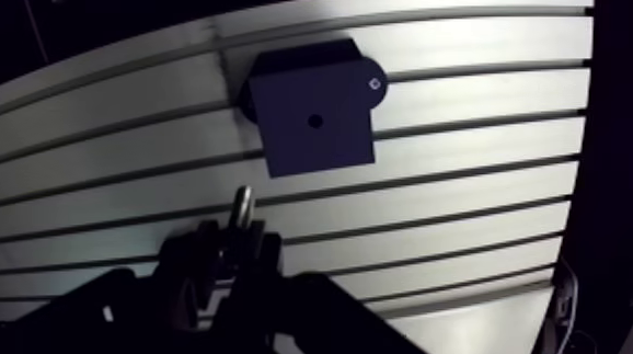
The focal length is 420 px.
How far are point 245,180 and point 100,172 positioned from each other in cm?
14.3

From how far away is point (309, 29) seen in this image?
0.314 metres

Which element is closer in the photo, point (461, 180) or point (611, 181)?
point (461, 180)

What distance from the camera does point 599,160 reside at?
1440 mm

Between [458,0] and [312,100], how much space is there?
15.0cm

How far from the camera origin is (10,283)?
44.0 centimetres

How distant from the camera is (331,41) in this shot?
31.4cm

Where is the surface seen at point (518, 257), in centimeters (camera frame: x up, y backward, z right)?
(-9.0, -43.7, 23.3)

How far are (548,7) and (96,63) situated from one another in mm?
390

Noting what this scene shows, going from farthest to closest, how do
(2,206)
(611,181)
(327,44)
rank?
(611,181)
(2,206)
(327,44)

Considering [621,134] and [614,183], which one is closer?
[621,134]

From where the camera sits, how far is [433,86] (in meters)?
0.335

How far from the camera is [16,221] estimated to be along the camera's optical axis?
1.277 ft

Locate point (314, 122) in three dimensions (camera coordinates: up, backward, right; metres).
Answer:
(0.036, -0.279, -0.001)

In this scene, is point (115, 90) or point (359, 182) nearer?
point (115, 90)

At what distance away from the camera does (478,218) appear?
40.6 cm

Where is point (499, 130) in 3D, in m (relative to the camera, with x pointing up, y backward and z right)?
(0.043, -0.357, 0.168)

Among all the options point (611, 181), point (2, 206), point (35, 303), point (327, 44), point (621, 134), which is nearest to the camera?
point (327, 44)

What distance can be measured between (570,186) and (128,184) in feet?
1.478

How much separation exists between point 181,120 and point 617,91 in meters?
1.616

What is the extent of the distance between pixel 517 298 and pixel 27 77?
1.918 feet

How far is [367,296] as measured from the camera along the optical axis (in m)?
0.455

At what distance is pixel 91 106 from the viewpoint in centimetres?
33.0
